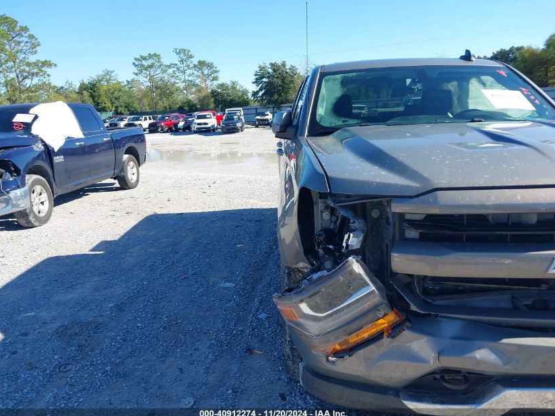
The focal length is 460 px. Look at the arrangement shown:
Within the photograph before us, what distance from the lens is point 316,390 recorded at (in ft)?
7.09

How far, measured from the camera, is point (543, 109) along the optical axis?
11.6ft

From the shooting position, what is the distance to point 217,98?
6476 centimetres

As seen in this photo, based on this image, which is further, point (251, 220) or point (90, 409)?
point (251, 220)

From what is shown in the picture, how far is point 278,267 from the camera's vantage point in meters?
4.92

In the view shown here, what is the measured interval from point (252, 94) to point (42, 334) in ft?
182

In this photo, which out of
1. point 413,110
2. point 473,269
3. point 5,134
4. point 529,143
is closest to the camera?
point 473,269

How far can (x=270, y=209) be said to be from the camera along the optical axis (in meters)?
7.64

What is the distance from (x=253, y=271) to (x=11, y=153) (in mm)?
4218

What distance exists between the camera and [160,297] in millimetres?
4316

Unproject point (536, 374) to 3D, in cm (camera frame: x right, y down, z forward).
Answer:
(107, 69, 190)

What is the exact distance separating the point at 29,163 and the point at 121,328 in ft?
13.8

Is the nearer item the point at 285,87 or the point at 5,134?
the point at 5,134

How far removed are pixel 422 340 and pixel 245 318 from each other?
211 cm

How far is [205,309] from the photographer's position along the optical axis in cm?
403

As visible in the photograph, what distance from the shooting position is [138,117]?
49.3 metres

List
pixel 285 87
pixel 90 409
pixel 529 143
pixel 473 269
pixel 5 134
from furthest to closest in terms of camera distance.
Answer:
pixel 285 87 > pixel 5 134 > pixel 90 409 > pixel 529 143 > pixel 473 269

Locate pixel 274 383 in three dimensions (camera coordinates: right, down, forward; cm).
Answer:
(-2, 111, 291)

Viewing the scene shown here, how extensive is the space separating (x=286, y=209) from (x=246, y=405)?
1.18 meters

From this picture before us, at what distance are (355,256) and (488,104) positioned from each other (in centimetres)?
223

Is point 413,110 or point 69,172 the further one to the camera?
point 69,172

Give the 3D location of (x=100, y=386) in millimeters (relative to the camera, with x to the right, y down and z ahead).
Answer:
(-1139, 1143, 2949)

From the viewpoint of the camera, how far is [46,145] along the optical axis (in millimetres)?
7353
